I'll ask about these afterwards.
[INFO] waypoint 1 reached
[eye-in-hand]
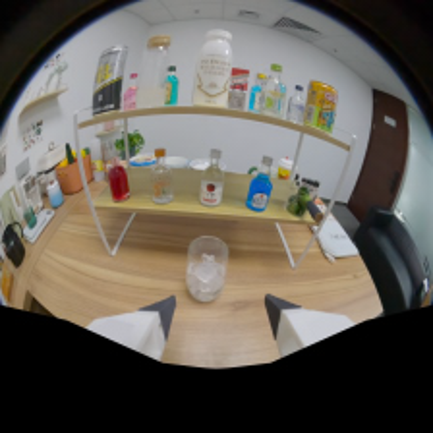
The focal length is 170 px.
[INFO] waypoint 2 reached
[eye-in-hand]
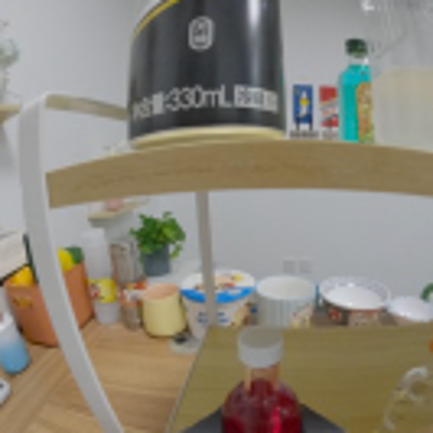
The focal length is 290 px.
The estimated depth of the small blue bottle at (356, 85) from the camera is 7 inches.
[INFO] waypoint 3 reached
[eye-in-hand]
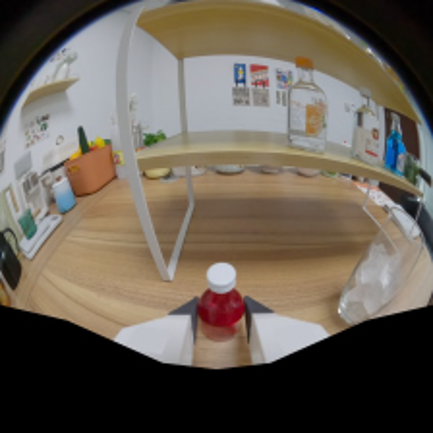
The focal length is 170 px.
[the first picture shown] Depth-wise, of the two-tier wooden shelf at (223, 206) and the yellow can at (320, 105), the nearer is the yellow can.
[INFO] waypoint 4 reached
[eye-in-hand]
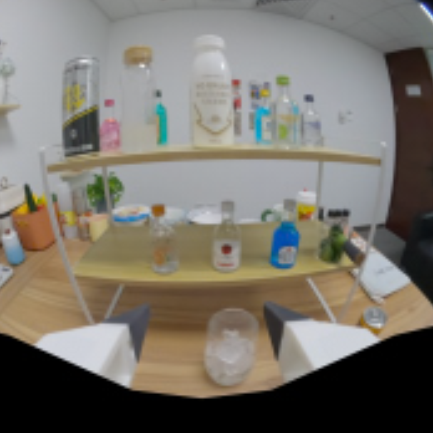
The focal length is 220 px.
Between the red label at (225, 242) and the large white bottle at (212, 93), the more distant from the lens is the red label.
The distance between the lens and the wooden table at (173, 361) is 12 inches.
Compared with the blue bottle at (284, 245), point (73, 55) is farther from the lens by 29 inches.
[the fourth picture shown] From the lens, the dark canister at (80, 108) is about 8 inches away.
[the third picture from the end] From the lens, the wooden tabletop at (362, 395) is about 6 inches away.
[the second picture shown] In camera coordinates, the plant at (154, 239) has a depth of 50 inches.
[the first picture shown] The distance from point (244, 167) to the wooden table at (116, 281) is 80 inches.
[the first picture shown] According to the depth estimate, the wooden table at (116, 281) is 12 inches from the camera.
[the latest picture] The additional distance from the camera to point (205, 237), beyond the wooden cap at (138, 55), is 8 inches.
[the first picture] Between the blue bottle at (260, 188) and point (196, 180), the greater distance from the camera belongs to point (196, 180).
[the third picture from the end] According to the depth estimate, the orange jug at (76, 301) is 22 inches from the camera.
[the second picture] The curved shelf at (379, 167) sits 2 inches from the camera.
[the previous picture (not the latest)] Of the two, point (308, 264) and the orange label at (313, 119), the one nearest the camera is the orange label at (313, 119).
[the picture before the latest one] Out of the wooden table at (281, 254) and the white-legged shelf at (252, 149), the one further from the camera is the wooden table.
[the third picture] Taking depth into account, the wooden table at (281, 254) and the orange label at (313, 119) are 8 inches apart.
